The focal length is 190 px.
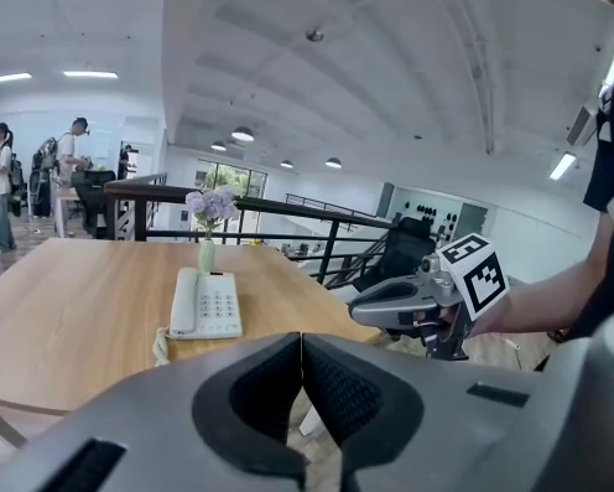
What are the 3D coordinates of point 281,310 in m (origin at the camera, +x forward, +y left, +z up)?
(0.553, 0.077, -0.198)

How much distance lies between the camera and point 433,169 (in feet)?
14.634

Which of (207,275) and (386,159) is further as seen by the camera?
(386,159)

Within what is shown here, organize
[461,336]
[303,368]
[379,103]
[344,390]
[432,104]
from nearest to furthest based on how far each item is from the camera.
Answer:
[344,390], [303,368], [461,336], [432,104], [379,103]

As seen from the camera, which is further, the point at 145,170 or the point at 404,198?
the point at 404,198

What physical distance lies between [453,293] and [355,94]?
453.6 cm

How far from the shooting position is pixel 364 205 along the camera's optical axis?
6.317 metres

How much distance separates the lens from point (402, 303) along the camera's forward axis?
216 millimetres

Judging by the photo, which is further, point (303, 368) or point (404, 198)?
point (404, 198)

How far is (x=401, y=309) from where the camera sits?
209 mm

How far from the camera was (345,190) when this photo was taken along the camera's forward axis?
6458mm

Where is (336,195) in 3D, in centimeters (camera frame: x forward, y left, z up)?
(658.2, -105.4, 183.3)

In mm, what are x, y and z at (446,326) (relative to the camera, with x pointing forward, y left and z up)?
(201, -181, -104)

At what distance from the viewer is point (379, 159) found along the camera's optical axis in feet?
17.632

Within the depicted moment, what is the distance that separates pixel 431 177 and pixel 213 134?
22.396 feet

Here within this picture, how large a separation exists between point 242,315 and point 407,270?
5.705 feet

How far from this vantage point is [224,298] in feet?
1.495

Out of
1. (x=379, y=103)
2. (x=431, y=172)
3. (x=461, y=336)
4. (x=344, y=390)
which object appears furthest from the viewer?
(x=431, y=172)

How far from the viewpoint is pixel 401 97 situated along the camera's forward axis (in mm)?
2929

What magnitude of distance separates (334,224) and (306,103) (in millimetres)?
3920

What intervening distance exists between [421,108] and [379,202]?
3389 millimetres

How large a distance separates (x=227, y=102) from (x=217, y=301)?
17.599 ft

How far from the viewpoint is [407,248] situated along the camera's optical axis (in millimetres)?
1802
